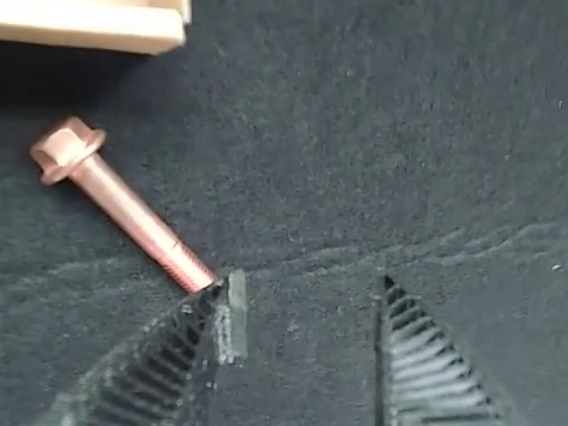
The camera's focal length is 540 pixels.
Say how far the spot at pixel column 277, row 75 is from the copper bolt seen at column 119, row 208. [meters] No need to be exact. Just the number.
0.06

How far is it from the cardboard box seen at column 59, row 22 over to the spot at pixel column 416, row 250, in meters? No need to be exact. Just the number.
0.13

In this image, which is closer: the copper bolt seen at column 119, row 208 or the cardboard box seen at column 59, row 22?
cardboard box

Of the spot at pixel column 416, row 250 and the spot at pixel column 45, row 347, which sits deeper in the scene?
spot at pixel column 416, row 250

